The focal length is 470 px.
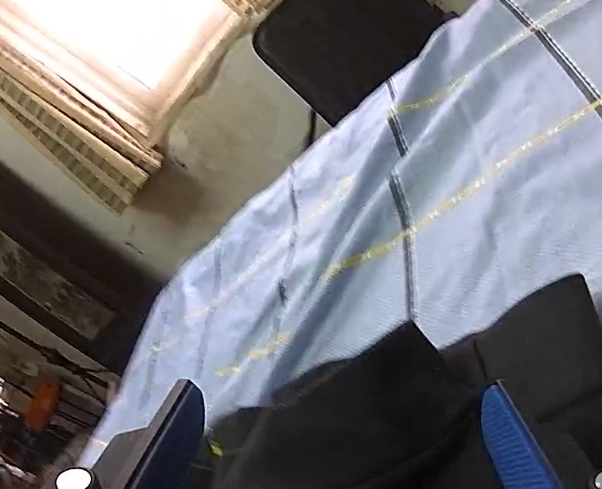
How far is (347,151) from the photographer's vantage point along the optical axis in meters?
0.493

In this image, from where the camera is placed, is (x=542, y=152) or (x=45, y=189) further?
(x=45, y=189)

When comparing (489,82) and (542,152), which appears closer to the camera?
(542,152)

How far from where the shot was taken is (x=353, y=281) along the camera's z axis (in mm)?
354

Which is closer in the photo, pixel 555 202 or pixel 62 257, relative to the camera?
pixel 555 202

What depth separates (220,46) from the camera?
1.250m

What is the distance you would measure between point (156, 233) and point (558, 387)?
5.750 ft

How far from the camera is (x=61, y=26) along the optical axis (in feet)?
4.169

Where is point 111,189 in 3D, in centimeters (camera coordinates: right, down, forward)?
(-61.3, -18.1, 142.9)

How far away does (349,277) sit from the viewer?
355 millimetres

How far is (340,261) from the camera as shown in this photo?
36.6cm

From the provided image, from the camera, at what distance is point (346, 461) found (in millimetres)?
171

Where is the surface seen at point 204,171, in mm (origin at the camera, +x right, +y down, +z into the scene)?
(-325, -247, 1553)

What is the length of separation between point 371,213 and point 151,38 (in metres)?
1.211

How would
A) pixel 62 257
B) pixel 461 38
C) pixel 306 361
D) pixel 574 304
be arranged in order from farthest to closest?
pixel 62 257 → pixel 461 38 → pixel 306 361 → pixel 574 304

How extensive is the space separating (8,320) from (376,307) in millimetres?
2334

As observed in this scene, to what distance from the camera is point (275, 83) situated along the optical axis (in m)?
1.316

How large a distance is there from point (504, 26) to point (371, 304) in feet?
0.925

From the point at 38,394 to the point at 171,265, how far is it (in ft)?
5.709

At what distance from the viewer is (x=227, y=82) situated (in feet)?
4.382

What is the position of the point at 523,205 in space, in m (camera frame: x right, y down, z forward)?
(0.128, -0.024, 0.251)

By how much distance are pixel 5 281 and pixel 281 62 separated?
5.111 ft

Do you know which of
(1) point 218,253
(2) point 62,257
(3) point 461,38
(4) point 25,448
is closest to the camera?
(3) point 461,38
